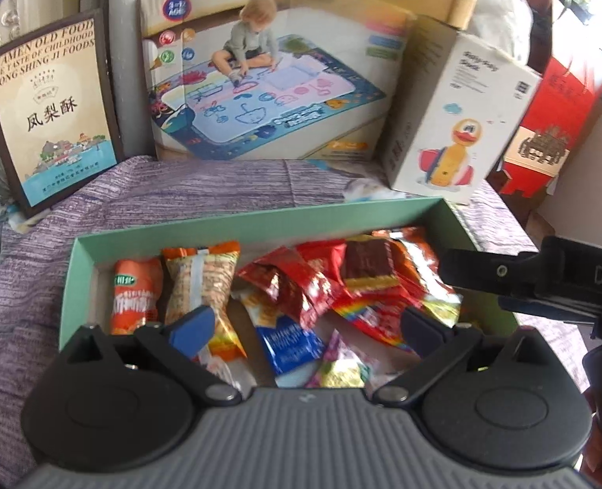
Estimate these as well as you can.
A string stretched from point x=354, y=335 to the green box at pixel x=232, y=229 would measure 14cm.
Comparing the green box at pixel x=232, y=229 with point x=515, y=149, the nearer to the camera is the green box at pixel x=232, y=229.
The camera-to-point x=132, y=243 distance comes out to 23cm.
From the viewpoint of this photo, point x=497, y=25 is 32cm away.
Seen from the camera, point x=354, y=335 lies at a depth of 25cm.
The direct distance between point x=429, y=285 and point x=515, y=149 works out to 70cm.
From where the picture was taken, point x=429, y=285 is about 26cm away.
